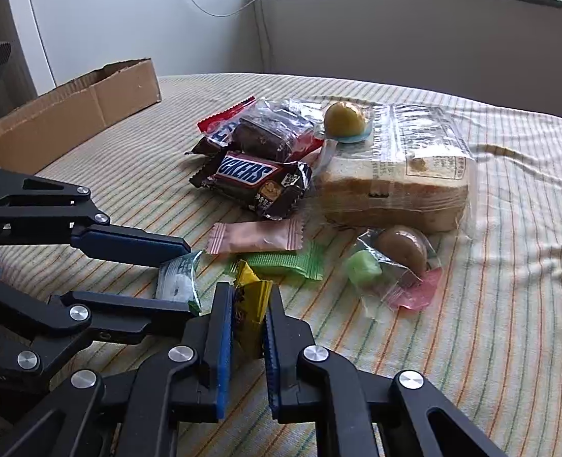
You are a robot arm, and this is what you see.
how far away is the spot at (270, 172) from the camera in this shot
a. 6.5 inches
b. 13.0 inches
a
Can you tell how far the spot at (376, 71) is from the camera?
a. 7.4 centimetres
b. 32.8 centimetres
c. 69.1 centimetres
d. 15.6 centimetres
c
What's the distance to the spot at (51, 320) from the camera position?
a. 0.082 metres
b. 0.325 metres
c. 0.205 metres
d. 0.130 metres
a
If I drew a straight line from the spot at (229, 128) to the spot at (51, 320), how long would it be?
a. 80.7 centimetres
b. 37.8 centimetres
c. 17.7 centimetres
c
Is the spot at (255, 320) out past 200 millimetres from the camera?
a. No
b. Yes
a
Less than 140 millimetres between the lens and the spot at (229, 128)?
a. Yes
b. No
b
